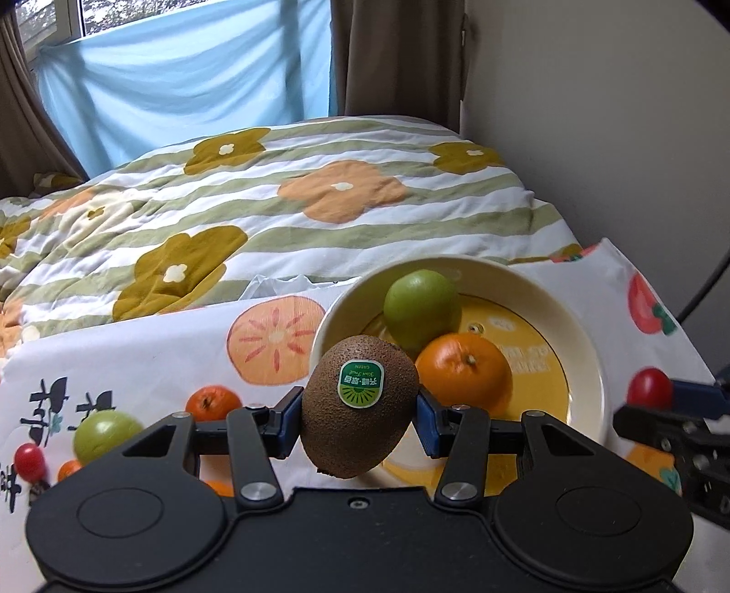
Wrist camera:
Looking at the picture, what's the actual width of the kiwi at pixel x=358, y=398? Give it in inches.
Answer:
approximately 1.7 inches
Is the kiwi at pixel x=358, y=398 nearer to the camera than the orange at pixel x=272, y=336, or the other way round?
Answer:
the kiwi
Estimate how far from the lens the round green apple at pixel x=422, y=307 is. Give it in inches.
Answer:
approximately 8.2 inches
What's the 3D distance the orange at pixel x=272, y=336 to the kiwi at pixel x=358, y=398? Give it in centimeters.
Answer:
approximately 14.8 centimeters
